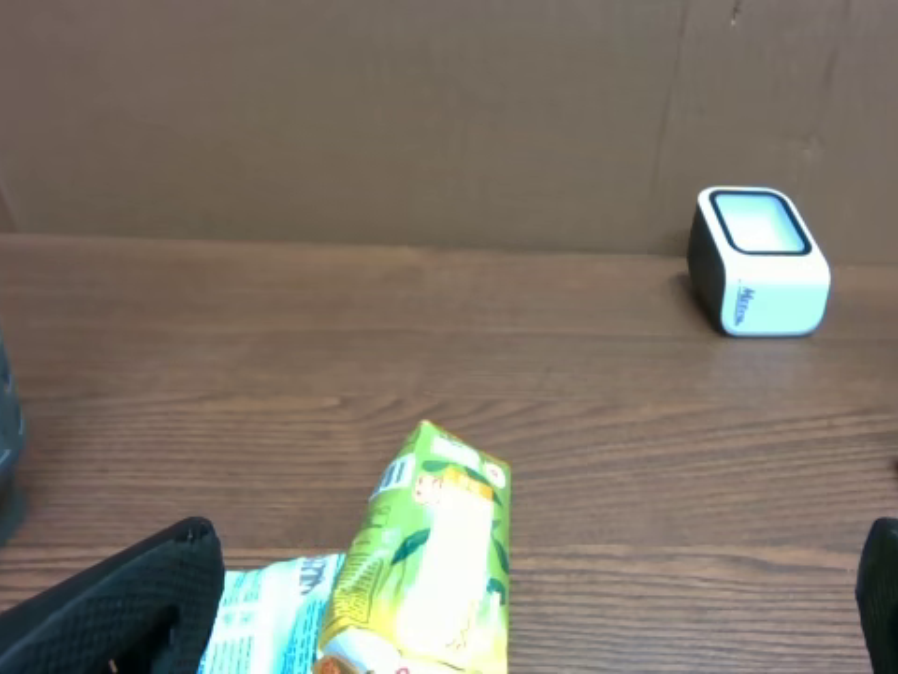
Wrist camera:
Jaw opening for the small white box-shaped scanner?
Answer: That'd be about 0.109 m.
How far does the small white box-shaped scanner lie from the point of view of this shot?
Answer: Approximately 0.483 m.
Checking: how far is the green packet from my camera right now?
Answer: The depth is 0.222 m.
